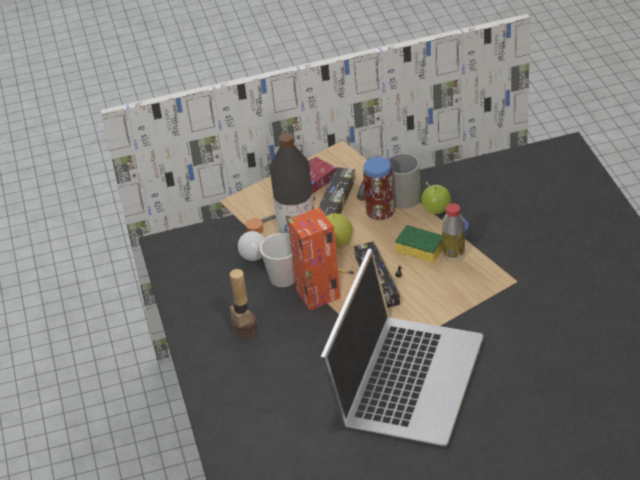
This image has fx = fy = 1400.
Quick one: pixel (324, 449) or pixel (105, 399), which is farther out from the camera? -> Looks like pixel (105, 399).
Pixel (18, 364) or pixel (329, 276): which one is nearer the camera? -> Pixel (329, 276) is nearer the lens.
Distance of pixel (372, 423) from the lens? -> Close to 2.79 meters.
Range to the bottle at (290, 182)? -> Estimated at 3.04 meters.
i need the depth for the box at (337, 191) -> The depth is 3.30 meters.
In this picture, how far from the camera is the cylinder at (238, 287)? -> 2.93 meters.
